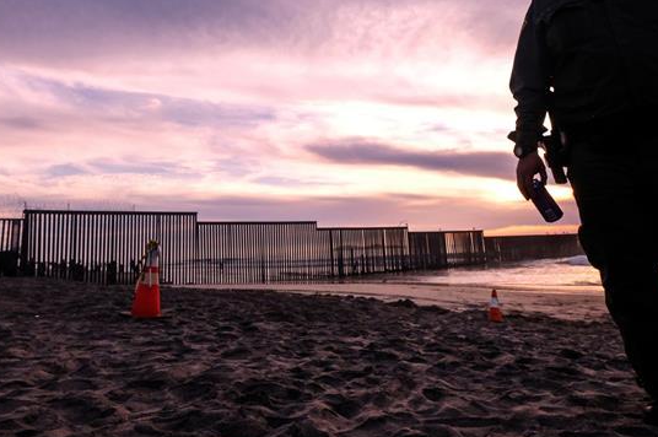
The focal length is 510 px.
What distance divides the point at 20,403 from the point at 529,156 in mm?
2822

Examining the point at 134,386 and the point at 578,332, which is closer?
the point at 134,386

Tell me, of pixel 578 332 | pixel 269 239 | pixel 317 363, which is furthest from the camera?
pixel 269 239

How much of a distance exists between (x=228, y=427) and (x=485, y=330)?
387 cm

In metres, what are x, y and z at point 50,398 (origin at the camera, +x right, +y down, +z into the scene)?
(-1.41, 0.90, 2.60)

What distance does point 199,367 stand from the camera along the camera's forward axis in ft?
10.7

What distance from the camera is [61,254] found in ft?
47.4

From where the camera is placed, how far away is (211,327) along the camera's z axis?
5075 mm

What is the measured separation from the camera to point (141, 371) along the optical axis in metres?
3.17

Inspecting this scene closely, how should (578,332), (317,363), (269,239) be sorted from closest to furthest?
(317,363), (578,332), (269,239)

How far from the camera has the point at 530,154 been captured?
2.66m

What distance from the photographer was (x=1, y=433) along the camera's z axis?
2116 millimetres

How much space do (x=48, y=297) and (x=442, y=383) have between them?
671 cm

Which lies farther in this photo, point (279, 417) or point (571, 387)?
point (571, 387)

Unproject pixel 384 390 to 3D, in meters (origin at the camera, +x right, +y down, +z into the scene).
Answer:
(0.29, 0.92, 2.89)

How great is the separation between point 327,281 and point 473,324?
491 inches

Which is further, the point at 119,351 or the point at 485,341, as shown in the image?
the point at 485,341

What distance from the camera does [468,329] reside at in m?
5.60

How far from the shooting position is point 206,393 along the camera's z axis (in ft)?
8.94

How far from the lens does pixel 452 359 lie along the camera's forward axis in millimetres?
3810

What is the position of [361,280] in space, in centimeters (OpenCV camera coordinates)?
(112, 218, 1875)

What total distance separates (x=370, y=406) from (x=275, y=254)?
16.6 metres

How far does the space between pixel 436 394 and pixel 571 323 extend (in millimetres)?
4407
